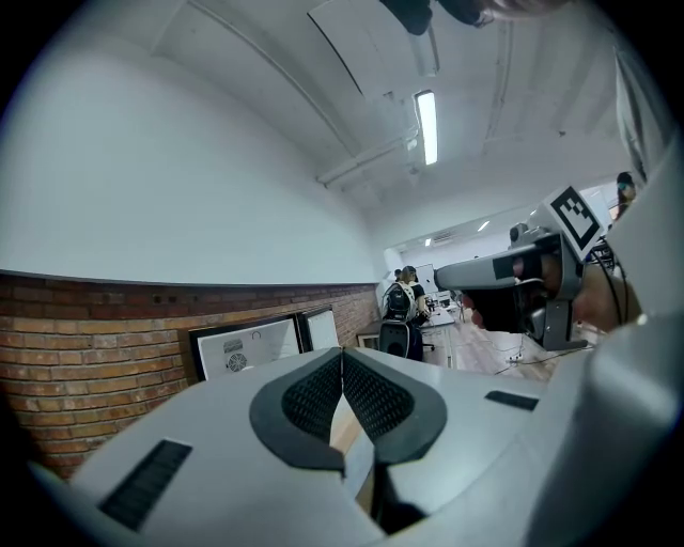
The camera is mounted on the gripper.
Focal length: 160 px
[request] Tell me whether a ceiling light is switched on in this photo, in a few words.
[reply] Yes, one is lit.
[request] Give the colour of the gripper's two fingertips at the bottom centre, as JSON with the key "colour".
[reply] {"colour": "black"}
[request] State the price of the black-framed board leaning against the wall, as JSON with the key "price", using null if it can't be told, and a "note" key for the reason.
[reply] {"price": null, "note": "The photo can't show what the board cost."}
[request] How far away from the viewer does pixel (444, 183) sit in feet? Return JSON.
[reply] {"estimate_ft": 8.5}
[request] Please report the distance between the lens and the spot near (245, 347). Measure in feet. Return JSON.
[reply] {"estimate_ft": 2.0}
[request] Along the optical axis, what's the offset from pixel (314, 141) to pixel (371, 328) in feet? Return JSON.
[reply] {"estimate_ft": 1.9}
